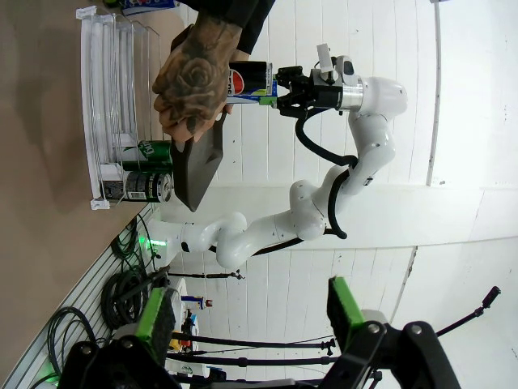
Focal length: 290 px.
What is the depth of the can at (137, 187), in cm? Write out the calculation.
Actual size ≈ 5.5 cm
Edge pixels: (137, 171), (137, 201)
Size in the image = 201 - 171 = 30 px
Distance = focal length · actual size / size in the image = 290 · 5.5 / 30 = 53.2 cm
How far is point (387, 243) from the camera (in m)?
2.412
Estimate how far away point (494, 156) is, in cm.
207.2
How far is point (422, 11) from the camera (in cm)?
174.2
